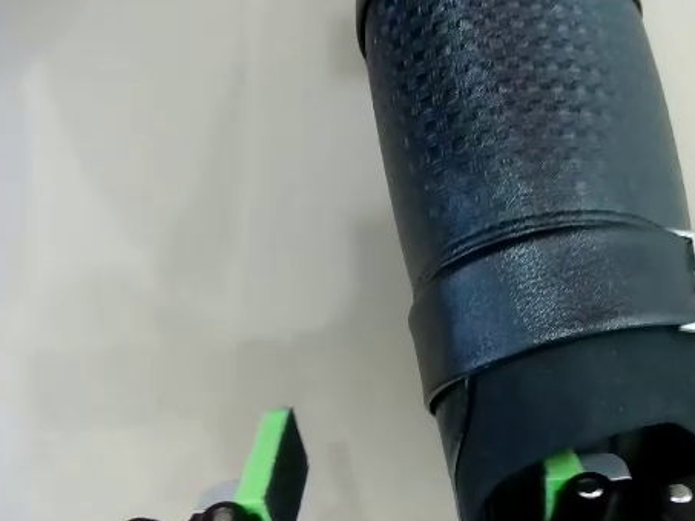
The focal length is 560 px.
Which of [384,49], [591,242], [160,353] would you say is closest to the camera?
[591,242]

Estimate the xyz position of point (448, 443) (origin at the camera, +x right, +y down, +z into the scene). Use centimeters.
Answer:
(2.1, 3.8, 11.1)

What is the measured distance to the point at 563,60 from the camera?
113 millimetres

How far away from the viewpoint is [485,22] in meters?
0.12

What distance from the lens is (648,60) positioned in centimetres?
12.4

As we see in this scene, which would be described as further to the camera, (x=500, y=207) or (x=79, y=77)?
(x=79, y=77)

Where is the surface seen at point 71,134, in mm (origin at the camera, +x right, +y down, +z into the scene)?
(-102, -46, 185)

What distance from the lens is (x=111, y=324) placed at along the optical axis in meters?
0.20

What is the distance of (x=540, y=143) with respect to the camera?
110 mm

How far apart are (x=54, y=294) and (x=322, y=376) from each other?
113 millimetres

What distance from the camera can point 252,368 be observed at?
0.20 m

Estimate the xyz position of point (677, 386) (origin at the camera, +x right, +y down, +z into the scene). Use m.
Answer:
(0.066, 0.026, 0.096)

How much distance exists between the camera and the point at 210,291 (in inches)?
7.75

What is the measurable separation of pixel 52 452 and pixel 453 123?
22.9cm

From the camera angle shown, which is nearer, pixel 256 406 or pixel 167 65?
pixel 167 65

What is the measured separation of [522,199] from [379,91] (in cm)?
4.9

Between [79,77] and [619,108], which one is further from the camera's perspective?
[79,77]

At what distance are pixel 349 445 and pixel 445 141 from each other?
135mm

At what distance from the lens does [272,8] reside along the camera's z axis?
0.17m

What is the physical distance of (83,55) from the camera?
177 mm

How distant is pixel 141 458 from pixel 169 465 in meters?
0.01

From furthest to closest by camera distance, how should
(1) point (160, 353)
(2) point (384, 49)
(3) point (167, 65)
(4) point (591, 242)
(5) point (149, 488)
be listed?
(5) point (149, 488) → (1) point (160, 353) → (3) point (167, 65) → (2) point (384, 49) → (4) point (591, 242)

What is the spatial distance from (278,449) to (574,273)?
7.8cm
